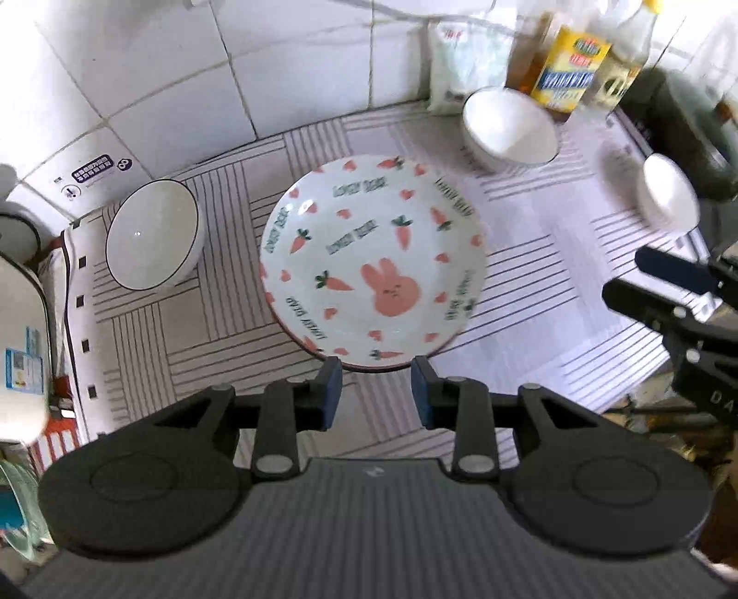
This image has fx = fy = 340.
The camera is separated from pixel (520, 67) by 382 mm.
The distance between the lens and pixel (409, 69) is 362 mm.
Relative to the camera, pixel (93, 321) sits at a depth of 310 mm.
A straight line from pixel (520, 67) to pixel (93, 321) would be 647 mm long.
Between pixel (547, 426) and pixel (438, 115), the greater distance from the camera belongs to pixel (438, 115).
